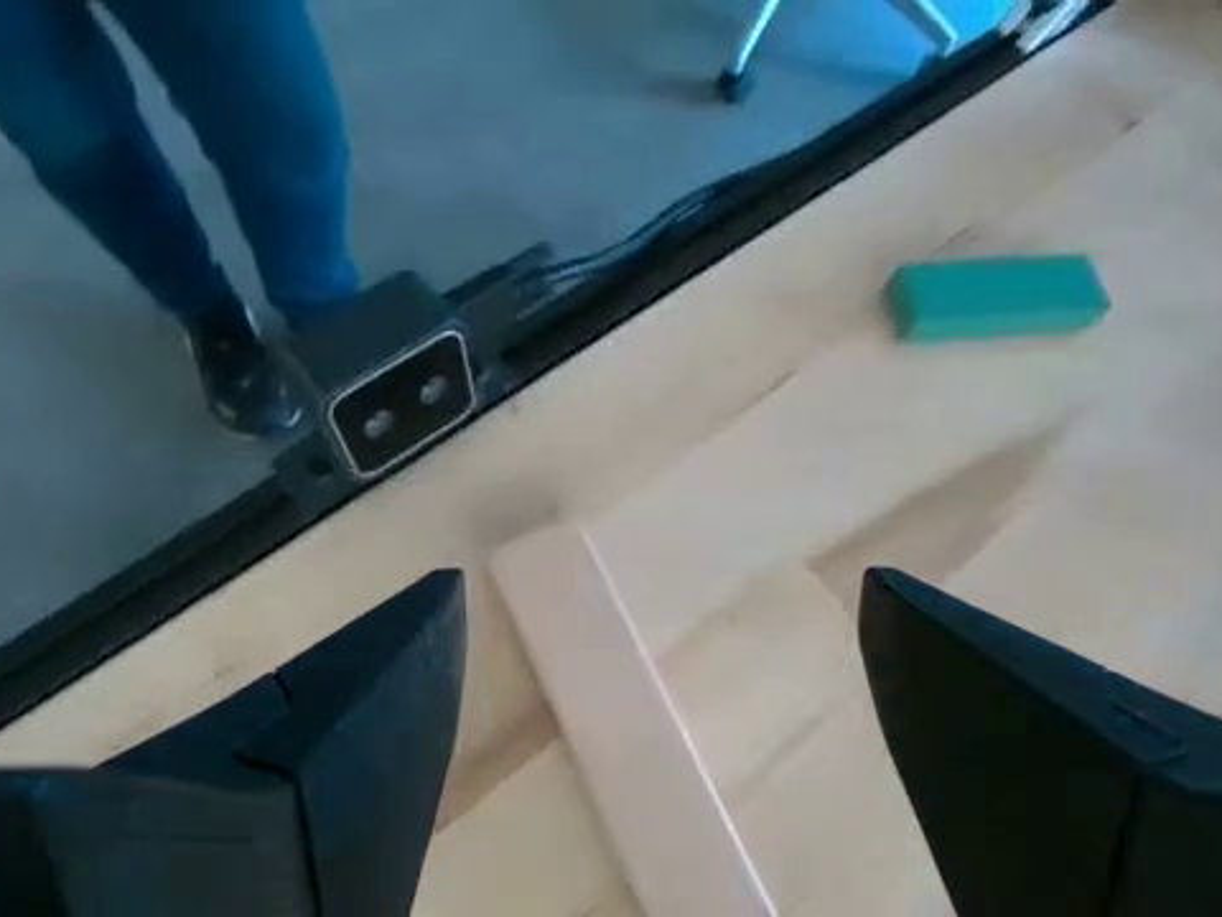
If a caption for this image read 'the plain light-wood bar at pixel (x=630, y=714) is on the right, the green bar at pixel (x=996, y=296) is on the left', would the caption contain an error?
Yes
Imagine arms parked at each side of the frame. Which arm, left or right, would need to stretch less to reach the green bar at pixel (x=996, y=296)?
Right
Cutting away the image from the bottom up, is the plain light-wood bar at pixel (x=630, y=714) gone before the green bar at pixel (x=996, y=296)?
Yes
